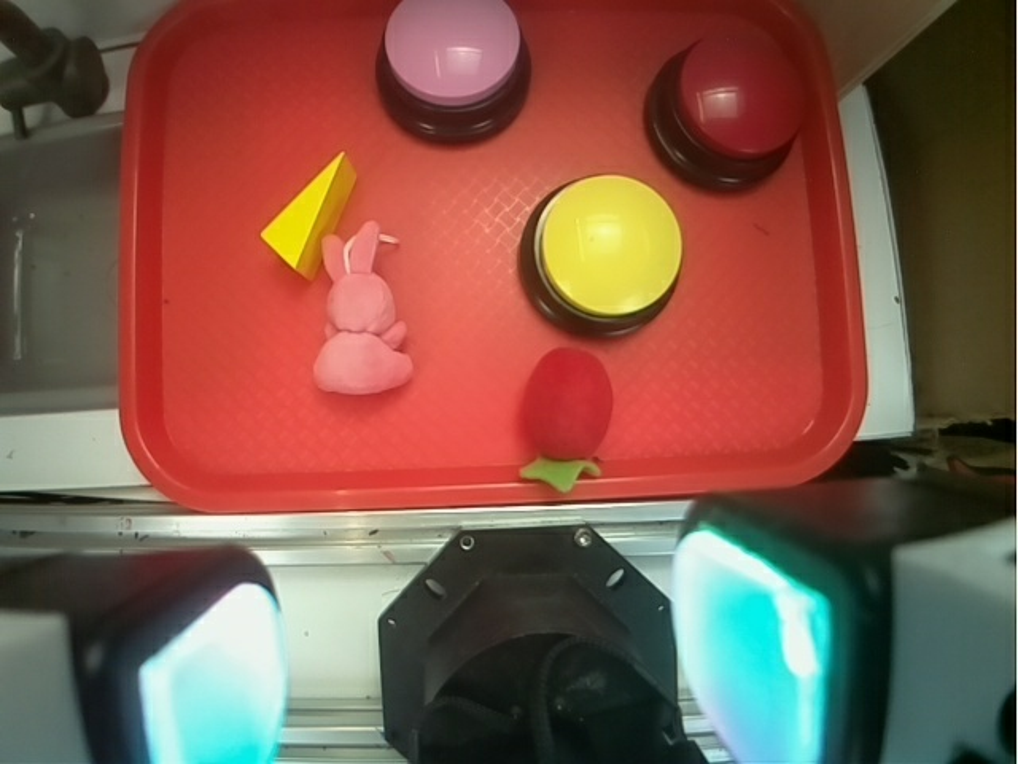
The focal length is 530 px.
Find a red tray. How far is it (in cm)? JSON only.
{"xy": [209, 430], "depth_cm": 28.3}
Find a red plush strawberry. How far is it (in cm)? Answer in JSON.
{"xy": [567, 408], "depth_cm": 25.1}
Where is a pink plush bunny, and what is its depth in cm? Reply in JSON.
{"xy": [361, 323], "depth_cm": 25.5}
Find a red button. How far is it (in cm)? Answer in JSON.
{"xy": [738, 104], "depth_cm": 26.3}
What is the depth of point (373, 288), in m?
0.255
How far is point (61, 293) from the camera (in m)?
0.288
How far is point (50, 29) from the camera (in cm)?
26.7
